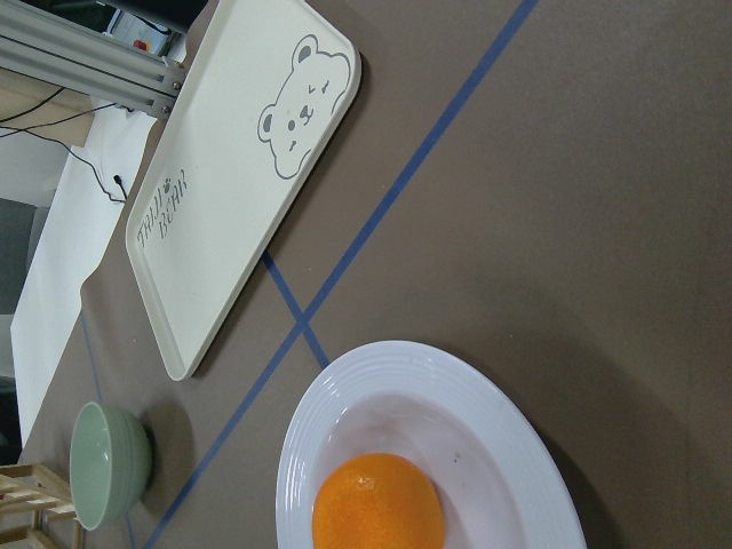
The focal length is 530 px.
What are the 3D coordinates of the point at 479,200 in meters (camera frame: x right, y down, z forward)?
(0.069, -0.044, 0.319)

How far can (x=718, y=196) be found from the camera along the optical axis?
23.1 cm

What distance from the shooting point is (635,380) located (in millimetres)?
247

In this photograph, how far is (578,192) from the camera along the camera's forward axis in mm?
276

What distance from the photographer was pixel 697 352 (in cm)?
23.0

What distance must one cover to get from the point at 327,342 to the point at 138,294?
371 millimetres

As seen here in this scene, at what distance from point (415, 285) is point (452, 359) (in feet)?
0.264

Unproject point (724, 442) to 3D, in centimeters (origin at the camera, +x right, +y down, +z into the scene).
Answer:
(15.0, 7.1, 21.9)

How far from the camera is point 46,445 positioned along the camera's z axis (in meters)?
0.883

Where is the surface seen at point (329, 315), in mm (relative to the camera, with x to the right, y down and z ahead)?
(-28, 33, 405)

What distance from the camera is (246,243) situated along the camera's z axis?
49.6 cm

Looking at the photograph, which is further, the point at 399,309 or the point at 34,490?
the point at 34,490

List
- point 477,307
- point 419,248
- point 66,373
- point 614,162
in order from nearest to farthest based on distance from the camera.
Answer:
point 614,162 < point 477,307 < point 419,248 < point 66,373

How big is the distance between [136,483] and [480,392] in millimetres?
454

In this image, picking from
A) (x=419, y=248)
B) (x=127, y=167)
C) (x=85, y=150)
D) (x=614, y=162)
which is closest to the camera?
(x=614, y=162)

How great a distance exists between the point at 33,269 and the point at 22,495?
0.927 meters

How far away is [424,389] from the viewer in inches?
11.53

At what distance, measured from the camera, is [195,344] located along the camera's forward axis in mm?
544

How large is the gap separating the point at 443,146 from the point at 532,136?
6.3cm

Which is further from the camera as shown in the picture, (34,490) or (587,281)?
(34,490)

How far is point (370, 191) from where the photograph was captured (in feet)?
1.275

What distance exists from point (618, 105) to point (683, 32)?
0.135 feet

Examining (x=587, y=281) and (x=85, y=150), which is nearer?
(x=587, y=281)
